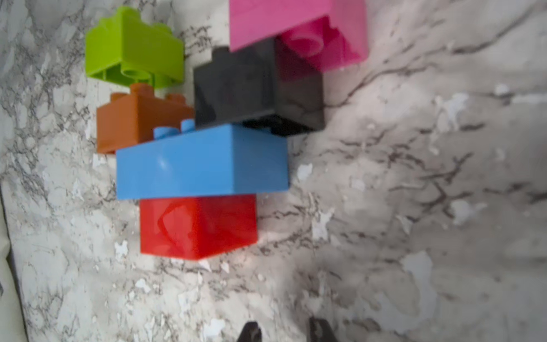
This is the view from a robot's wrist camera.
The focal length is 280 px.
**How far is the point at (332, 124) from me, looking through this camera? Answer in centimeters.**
9.7 centimeters.

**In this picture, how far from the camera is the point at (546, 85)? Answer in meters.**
0.067 meters.

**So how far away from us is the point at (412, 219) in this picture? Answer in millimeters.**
82 millimeters.

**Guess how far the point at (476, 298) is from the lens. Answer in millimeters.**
73 millimeters.

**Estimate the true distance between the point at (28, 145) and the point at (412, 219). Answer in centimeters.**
32.4 centimeters.

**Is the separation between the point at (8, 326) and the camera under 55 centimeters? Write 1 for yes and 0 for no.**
1

